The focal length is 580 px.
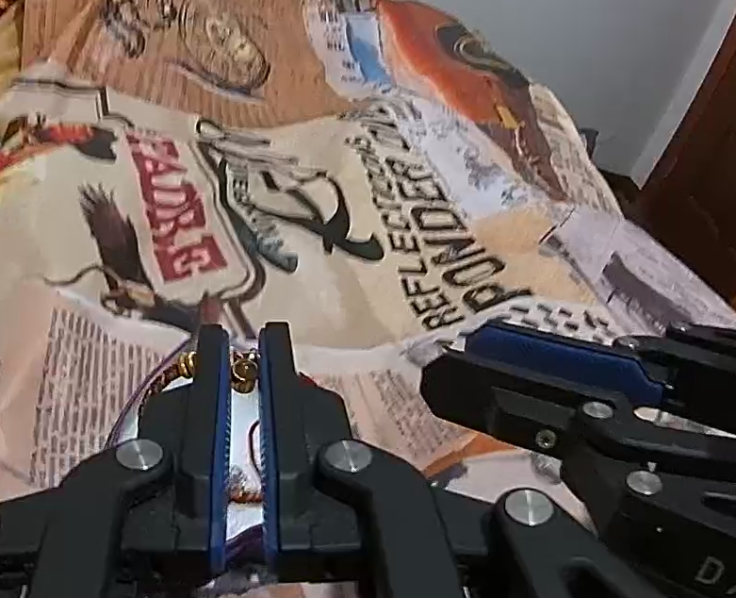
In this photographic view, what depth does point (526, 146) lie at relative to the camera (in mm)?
734

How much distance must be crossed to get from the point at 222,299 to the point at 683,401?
0.227 metres

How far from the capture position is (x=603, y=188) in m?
0.741

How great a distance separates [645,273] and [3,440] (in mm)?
493

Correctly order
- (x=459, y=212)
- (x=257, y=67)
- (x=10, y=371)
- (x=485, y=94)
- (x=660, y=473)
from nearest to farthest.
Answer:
1. (x=660, y=473)
2. (x=10, y=371)
3. (x=459, y=212)
4. (x=257, y=67)
5. (x=485, y=94)

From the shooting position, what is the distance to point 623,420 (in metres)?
0.113

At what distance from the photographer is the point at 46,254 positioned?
24.1 centimetres

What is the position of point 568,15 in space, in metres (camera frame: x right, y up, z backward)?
(0.700, 0.877, -1.659)

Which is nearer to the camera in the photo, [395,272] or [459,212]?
[395,272]

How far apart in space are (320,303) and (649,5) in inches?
79.24

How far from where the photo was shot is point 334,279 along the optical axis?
0.338 meters

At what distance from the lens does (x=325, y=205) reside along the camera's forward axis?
0.366m

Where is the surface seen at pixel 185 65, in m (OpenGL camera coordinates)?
(-0.179, 0.232, -0.523)

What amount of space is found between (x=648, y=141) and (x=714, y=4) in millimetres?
655

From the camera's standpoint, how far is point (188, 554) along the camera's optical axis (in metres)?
0.068

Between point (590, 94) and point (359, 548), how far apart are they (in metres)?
2.173

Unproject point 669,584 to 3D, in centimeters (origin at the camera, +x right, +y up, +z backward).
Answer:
(5.0, -4.7, -7.6)

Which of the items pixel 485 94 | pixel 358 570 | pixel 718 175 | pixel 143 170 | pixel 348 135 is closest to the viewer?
pixel 358 570

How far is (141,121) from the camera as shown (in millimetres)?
474

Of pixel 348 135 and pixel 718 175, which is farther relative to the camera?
pixel 718 175

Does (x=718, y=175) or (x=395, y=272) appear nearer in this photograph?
(x=395, y=272)

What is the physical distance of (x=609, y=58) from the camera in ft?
6.013

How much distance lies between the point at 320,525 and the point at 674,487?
0.064 m
